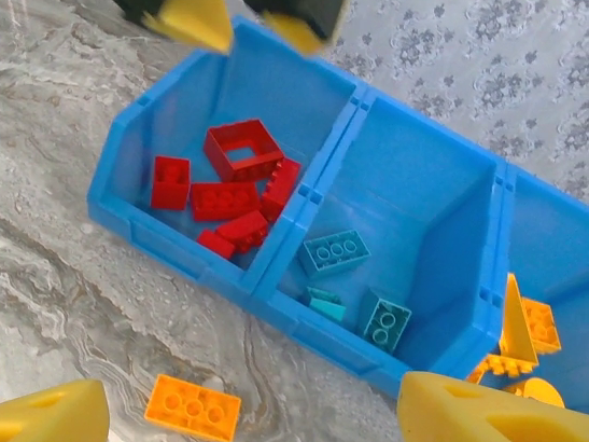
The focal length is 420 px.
1. How far does the camera sit from the loose orange brick in inches? No need to be exact. Answer in JSON.
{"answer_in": 12}
